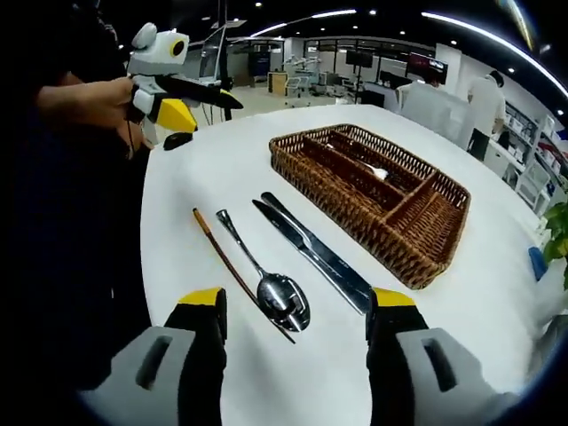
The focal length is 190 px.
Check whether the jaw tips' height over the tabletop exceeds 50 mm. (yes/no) Yes
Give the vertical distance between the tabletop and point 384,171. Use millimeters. Its height is 22 mm.
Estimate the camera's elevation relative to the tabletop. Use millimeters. It's 195 mm up.
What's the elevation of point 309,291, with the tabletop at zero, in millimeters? Its height is 0 mm.
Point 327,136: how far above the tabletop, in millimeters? It's 30 mm up.
